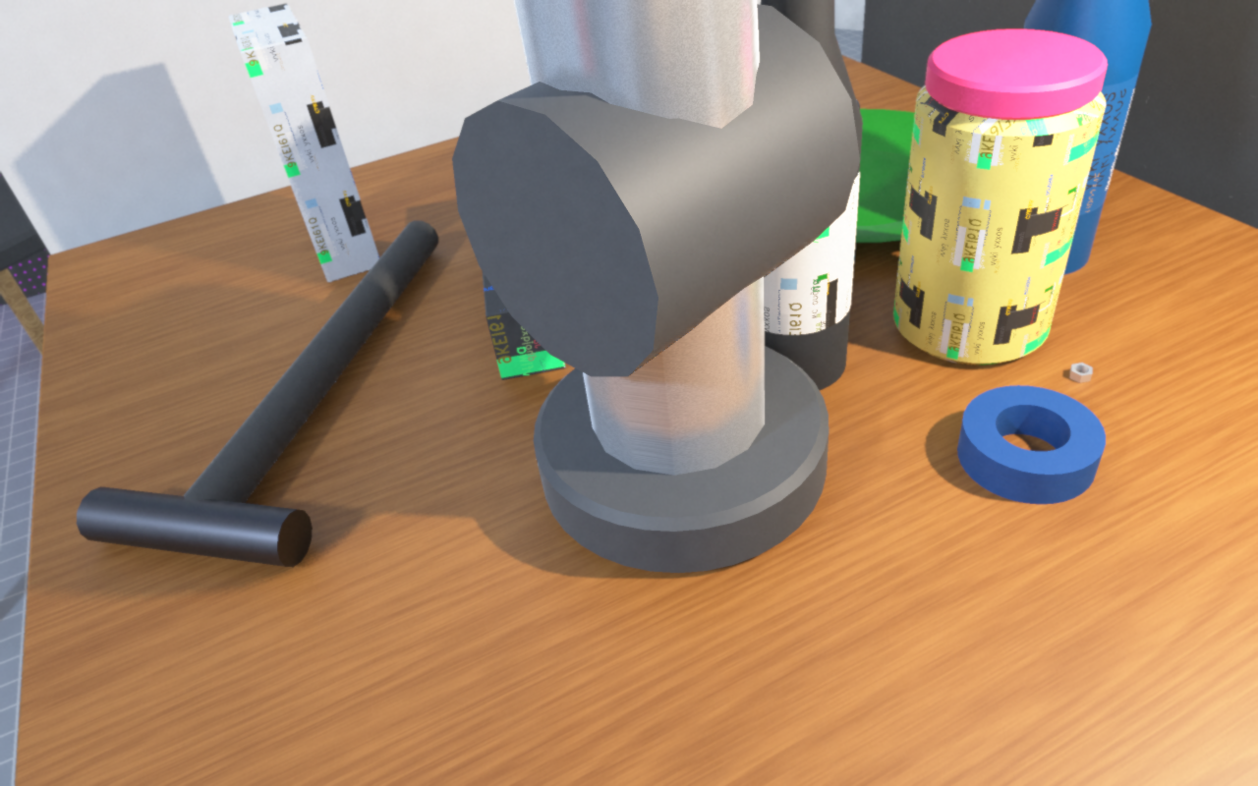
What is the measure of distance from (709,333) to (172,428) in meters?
0.336

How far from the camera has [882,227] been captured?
573mm

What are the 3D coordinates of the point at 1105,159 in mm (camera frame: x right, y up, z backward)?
(261, 128, -482)

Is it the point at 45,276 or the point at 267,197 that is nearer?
the point at 267,197

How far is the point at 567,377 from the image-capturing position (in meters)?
0.443

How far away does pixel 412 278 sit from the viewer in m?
0.588

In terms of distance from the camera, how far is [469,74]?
81.5 cm

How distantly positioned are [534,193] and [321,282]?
0.361 meters

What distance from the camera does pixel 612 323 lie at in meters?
0.306

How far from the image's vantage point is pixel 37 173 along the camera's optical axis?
703 millimetres

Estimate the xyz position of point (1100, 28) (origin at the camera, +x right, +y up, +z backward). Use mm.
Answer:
(234, 181, -437)

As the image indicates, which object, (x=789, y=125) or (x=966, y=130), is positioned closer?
(x=789, y=125)

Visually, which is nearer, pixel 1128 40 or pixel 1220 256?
pixel 1128 40

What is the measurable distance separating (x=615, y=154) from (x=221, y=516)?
262 millimetres

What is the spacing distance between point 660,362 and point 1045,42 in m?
0.245

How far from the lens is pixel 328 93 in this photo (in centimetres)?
77.0

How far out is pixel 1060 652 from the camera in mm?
337
